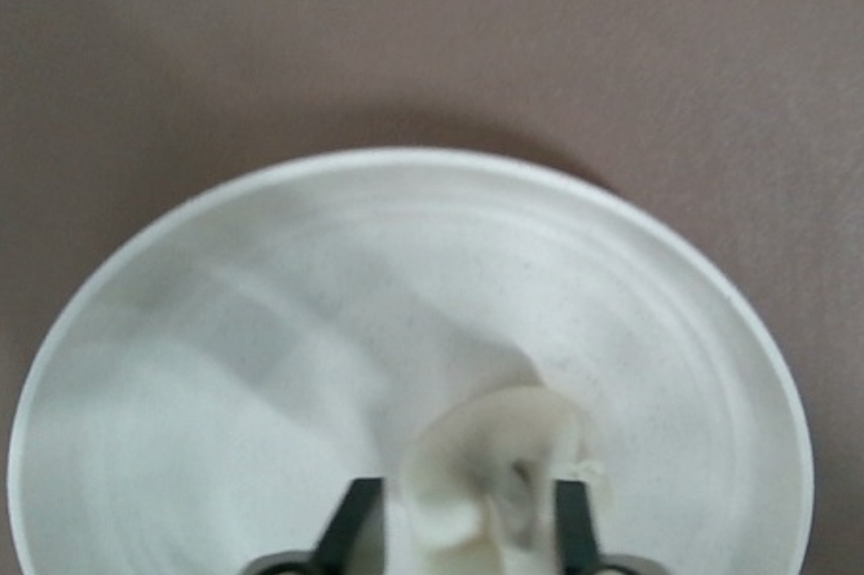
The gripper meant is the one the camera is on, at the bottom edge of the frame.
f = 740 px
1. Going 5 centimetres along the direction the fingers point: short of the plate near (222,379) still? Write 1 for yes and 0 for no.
0
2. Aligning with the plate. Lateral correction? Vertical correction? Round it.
6 centimetres to the left and 3 centimetres up
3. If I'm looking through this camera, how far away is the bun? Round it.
18 centimetres
